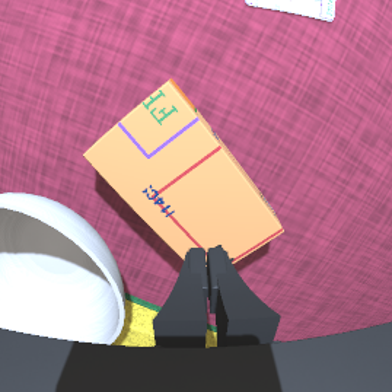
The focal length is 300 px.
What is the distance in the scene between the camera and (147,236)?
203 mm

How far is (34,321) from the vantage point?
0.200m

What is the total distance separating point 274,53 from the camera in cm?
15.3

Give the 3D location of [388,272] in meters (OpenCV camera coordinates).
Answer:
(0.172, 0.071, 0.229)

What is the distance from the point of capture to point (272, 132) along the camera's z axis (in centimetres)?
17.3

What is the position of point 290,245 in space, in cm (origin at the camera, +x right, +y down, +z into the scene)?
(6.8, 3.6, 20.9)

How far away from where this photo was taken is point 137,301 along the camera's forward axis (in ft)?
0.736

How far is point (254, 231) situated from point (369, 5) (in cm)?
15.6

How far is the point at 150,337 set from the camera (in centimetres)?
20.5

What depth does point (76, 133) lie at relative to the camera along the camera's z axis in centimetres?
17.1

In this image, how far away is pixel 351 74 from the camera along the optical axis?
0.517ft

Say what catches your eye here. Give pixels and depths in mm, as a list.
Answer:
- box [184,178]: 155 mm
- bowl [35,268]: 211 mm

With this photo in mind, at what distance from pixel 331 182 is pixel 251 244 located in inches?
2.75
